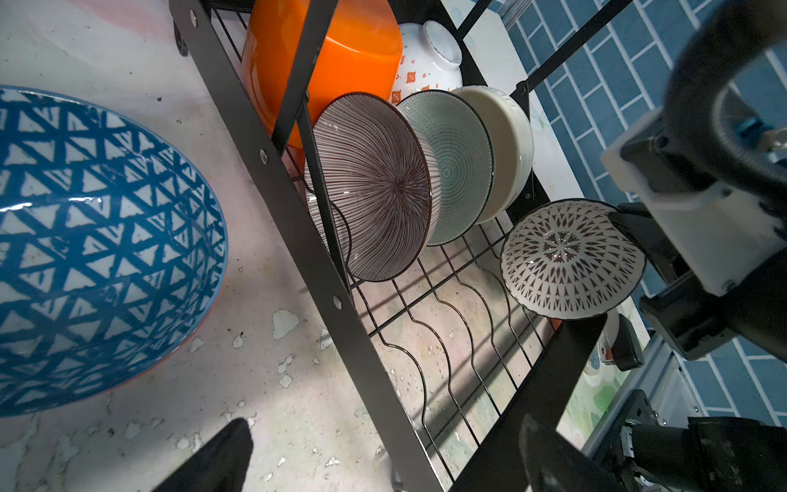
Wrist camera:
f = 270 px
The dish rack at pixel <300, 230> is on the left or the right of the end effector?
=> left
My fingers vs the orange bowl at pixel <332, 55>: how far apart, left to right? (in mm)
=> 29 mm to the left
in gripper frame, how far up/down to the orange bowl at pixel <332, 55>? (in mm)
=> 121 mm up
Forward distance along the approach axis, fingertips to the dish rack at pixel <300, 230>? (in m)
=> roughly 0.100 m
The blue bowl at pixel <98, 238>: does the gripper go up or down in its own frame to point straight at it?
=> up
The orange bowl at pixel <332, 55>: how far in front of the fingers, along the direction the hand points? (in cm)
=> roughly 14.5 cm
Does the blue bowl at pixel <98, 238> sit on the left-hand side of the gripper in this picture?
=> yes
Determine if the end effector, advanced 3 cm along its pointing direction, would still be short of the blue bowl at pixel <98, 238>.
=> yes
